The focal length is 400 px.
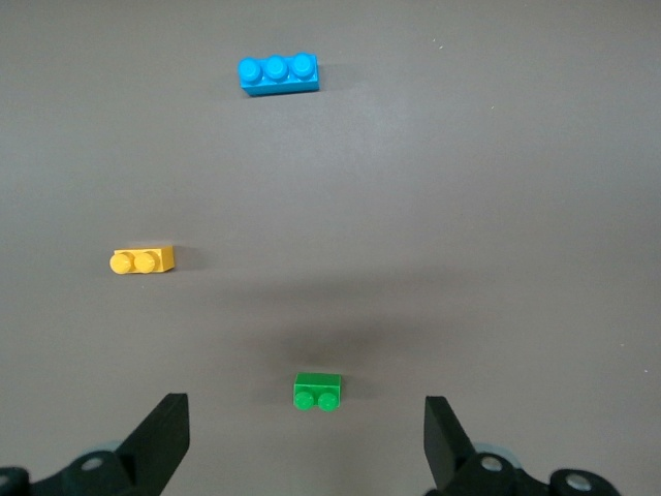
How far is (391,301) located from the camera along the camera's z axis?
1.833 ft

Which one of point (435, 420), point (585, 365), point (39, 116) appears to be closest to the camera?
point (435, 420)

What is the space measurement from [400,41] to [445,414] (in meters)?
0.50

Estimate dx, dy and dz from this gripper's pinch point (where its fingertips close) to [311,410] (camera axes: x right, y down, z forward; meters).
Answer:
(-0.022, 0.170, 0.422)

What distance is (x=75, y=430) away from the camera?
598mm

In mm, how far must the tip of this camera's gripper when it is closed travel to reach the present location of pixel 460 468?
69

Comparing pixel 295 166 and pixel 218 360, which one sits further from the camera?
pixel 218 360

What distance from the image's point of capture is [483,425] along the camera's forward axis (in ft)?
1.92

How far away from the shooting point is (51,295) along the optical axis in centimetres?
56.6

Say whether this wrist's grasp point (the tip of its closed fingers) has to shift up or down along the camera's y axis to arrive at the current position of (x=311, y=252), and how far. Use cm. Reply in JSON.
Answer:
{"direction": "up", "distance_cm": 6.2}

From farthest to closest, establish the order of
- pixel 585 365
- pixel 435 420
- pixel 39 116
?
pixel 585 365, pixel 39 116, pixel 435 420

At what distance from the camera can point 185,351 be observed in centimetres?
57.6

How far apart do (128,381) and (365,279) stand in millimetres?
379

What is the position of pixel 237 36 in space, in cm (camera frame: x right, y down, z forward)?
(-12.4, -27.7, 51.1)

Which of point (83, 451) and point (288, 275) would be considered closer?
point (288, 275)

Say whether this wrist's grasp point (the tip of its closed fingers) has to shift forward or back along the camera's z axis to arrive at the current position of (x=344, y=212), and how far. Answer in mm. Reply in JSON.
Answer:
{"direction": "forward", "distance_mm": 378}

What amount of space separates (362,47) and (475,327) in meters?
0.41

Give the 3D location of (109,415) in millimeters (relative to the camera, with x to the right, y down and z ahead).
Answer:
(-335, 244, 593)

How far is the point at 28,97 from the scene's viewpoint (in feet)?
1.73

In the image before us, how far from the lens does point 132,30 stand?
20.15 inches

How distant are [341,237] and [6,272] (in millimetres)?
477

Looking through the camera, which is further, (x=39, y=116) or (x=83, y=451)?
(x=83, y=451)

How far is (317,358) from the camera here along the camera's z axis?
57.3 cm

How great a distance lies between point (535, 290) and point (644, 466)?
32.0 centimetres

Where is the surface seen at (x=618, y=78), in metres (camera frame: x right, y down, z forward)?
(0.365, -0.224, 0.510)

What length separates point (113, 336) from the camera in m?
0.57

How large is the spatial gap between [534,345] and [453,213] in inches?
8.80
